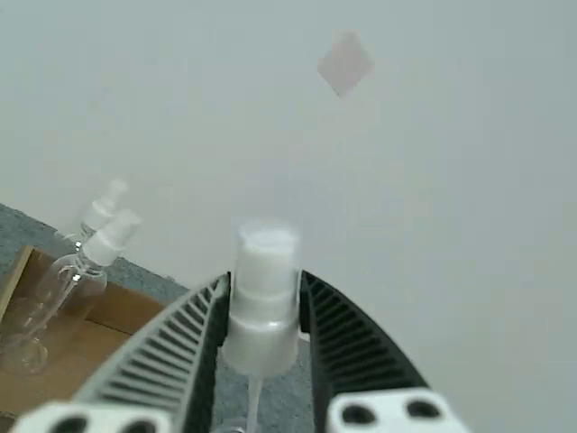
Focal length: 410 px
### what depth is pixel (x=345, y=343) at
0.094 metres.

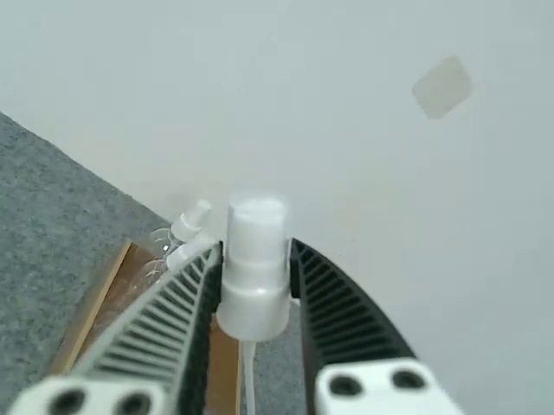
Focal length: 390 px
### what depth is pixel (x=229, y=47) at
0.425 metres.

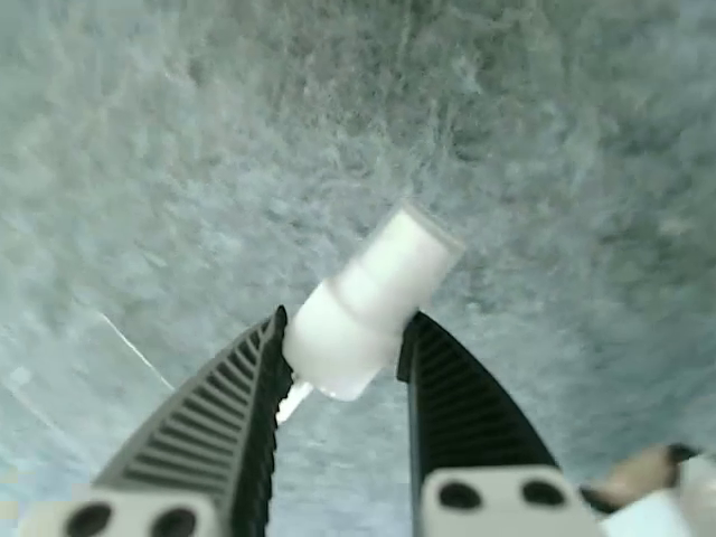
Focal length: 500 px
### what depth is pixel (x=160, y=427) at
0.092 metres.

